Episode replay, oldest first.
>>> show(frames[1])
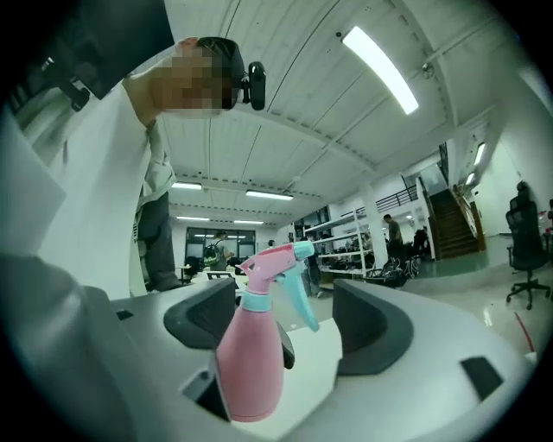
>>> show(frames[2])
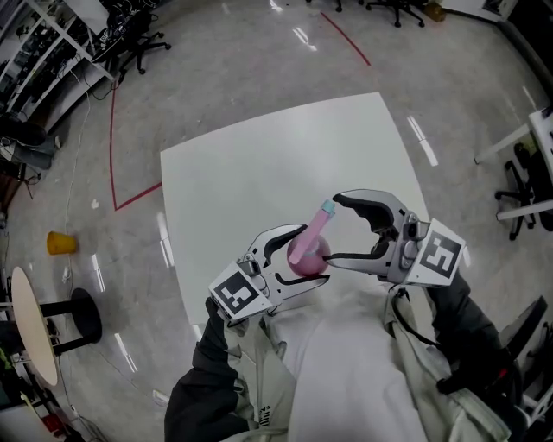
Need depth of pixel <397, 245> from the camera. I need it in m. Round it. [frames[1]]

Pixel <397, 245> sits about 1.9 m away.

